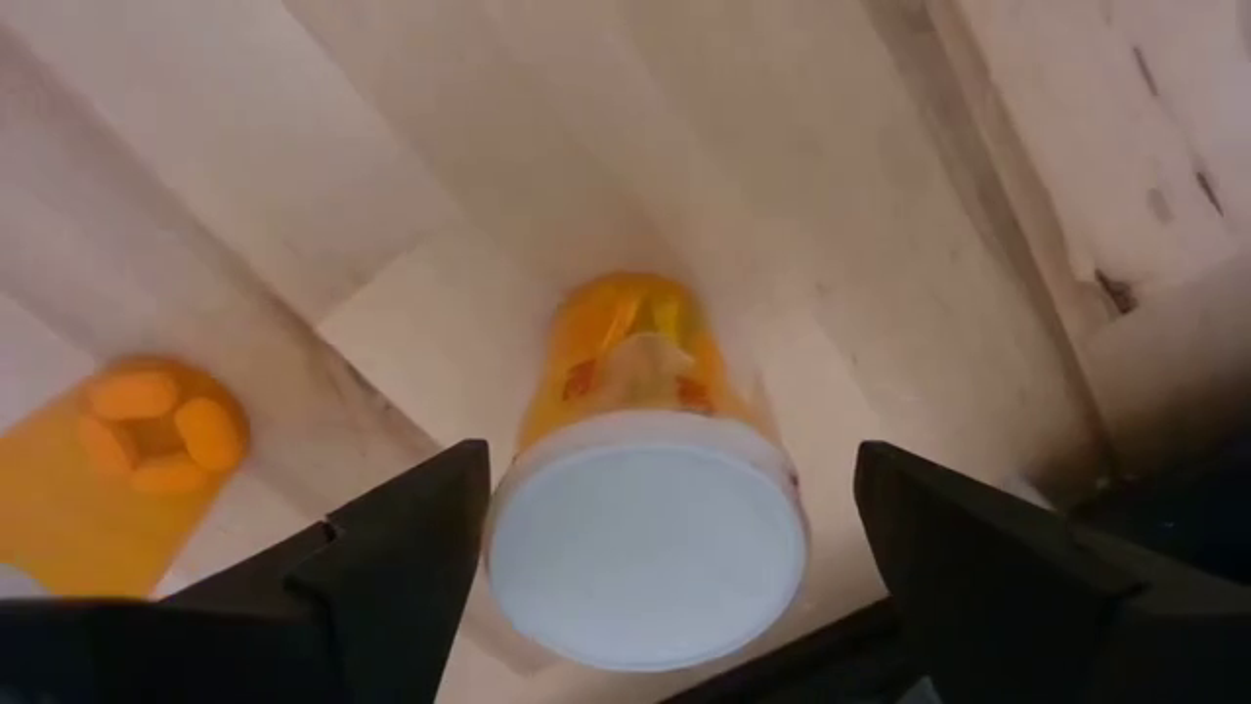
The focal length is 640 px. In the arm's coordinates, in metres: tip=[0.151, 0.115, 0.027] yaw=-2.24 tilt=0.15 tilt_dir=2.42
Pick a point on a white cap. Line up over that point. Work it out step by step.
White cap: at (646, 519)
Going straight down, the gripper lands at: (681, 463)
Offset right in the image ≈ -0.007 m
Offset up in the image ≈ 0.007 m, ignoring height (the point only appears below the landing spot because of the viewpoint)
Image right, in the arm's axes = (cos(yaw), sin(yaw)) = (cos(-2.24), sin(-2.24)) = (-0.620, -0.784)
Image up, in the arm's axes = (-sin(yaw), cos(yaw)) = (0.784, -0.620)
Move = offset right × image right + offset up × image up = -0.007 × (-0.620, -0.784) + 0.007 × (0.784, -0.620) = (0.010, 0.001) m
Goal = tip + move = (0.151, 0.115) + (0.010, 0.001) = (0.161, 0.116) m
Distance to move = √(0.010² + 0.001²) = 0.010 m
Lined up already (within 0.02 m)? 0.010 < 0.02, so yes
